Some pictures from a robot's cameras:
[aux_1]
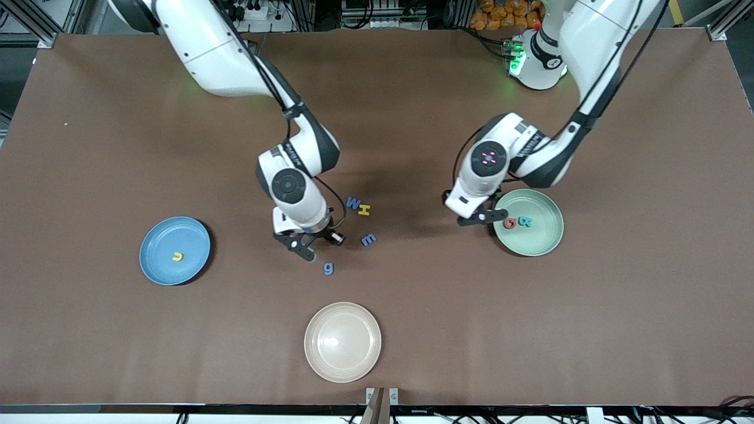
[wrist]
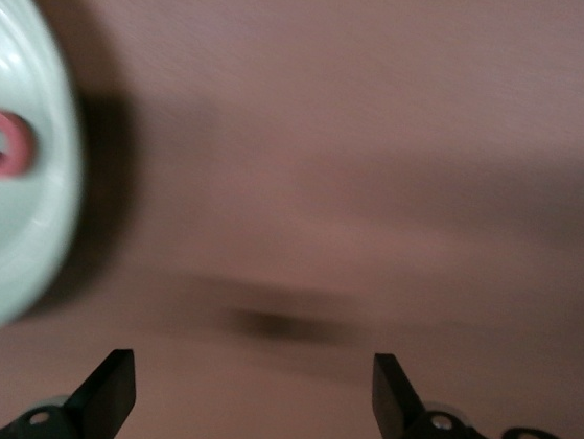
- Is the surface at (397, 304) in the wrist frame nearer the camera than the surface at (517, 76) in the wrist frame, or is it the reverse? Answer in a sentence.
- Depth-wise, of the surface at (397, 304) in the wrist frame and the surface at (517, 76) in the wrist frame, the nearer is the surface at (517, 76) in the wrist frame.
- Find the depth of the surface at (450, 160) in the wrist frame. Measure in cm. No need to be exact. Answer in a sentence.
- From where the picture was taken, the surface at (450, 160) in the wrist frame is about 17 cm away.
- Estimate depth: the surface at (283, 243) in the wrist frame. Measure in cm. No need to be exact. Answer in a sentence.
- In camera coordinates, the surface at (283, 243) in the wrist frame has a depth of 19 cm.
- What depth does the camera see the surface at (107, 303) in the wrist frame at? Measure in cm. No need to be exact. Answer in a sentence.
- The estimated depth of the surface at (107, 303) in the wrist frame from the camera is 20 cm.
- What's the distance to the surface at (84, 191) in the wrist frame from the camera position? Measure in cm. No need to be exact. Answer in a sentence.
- From where the picture was taken, the surface at (84, 191) in the wrist frame is about 19 cm away.
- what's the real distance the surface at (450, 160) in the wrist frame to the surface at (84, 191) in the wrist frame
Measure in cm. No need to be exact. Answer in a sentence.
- The estimated distance from the surface at (84, 191) in the wrist frame to the surface at (450, 160) in the wrist frame is 17 cm.
